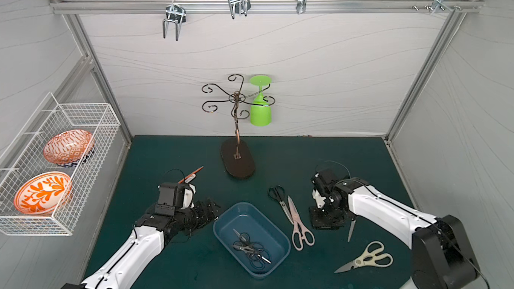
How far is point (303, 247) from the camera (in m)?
0.91
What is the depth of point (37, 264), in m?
0.72
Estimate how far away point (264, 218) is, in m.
0.91
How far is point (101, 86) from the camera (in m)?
1.02
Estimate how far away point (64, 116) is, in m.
0.79
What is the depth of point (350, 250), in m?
0.91
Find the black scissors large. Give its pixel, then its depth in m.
(276, 191), 1.048 m
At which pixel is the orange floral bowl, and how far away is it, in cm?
(42, 193), 64.5 cm
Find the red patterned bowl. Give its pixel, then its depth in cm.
(66, 148), 73.9 cm
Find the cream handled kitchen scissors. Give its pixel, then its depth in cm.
(346, 267), 86.7 cm
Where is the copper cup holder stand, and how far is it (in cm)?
(237, 156), 114.7 cm
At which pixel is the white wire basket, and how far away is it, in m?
(45, 184), 0.649 m
